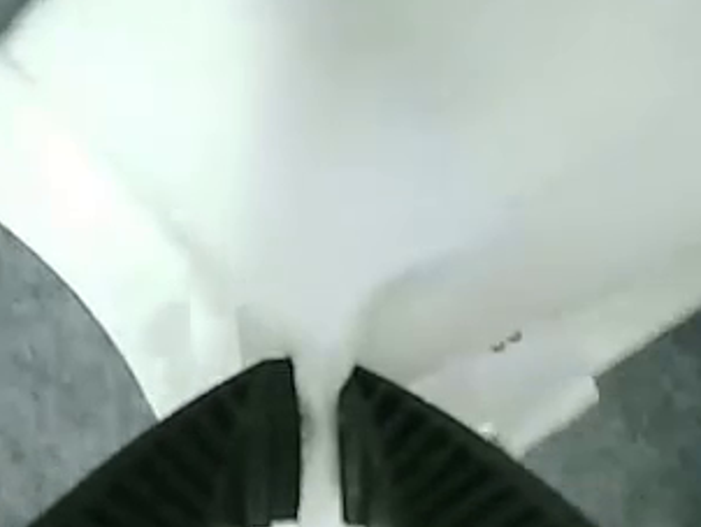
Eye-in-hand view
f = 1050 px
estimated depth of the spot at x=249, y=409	12.0 centimeters
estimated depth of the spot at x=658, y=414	22.6 centimeters
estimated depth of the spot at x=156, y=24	18.7 centimeters
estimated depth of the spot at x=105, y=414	23.1 centimeters
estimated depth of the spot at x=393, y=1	18.2 centimeters
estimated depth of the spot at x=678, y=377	22.2 centimeters
